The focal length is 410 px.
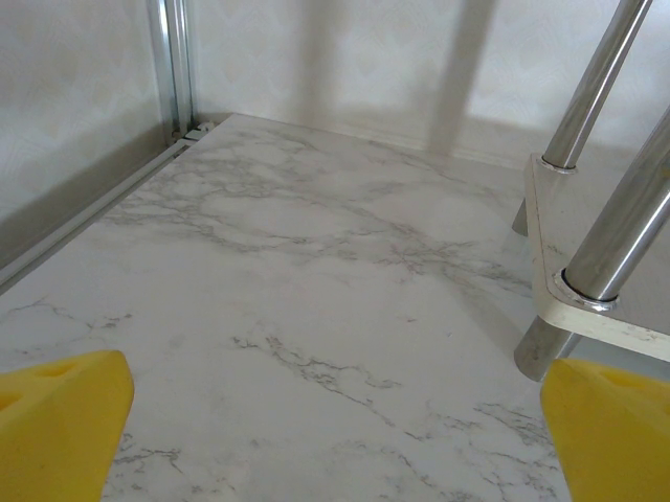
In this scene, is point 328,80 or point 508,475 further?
point 328,80

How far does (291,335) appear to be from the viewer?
24.5cm

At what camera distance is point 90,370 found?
0.08 meters

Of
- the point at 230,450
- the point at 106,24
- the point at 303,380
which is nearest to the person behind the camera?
the point at 230,450

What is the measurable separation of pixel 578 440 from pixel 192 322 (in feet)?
0.69

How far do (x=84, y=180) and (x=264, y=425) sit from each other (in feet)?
1.07

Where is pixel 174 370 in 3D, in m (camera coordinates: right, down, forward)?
(-0.085, 0.065, 0.217)

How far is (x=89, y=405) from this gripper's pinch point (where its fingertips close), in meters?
0.05

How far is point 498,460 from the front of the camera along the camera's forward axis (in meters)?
0.20

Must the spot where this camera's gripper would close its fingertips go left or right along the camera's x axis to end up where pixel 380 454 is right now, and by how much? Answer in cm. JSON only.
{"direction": "right", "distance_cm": 2.1}

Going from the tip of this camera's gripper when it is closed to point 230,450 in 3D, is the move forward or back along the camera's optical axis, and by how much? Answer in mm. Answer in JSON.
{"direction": "forward", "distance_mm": 92}

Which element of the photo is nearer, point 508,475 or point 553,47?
point 508,475

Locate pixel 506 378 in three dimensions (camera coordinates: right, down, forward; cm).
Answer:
(10.1, 7.5, 23.7)

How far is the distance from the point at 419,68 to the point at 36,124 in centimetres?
36.1

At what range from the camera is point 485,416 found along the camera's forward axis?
0.21 m

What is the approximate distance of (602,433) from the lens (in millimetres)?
74

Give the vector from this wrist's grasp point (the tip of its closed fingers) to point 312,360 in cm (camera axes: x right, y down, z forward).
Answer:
(-1.3, 3.3, 13.7)

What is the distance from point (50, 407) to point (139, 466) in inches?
5.18

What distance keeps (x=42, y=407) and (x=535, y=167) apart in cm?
33.9

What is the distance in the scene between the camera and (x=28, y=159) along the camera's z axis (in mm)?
332

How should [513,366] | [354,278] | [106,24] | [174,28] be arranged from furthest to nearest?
[174,28] > [106,24] > [354,278] > [513,366]

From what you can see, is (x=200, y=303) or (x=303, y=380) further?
(x=200, y=303)

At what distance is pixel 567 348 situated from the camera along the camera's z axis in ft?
0.73

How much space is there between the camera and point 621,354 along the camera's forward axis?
0.861 ft

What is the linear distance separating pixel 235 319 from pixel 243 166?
19.9cm

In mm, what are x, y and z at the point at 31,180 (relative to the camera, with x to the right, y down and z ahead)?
(-252, -58, 339)

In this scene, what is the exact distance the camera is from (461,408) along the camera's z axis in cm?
21.8
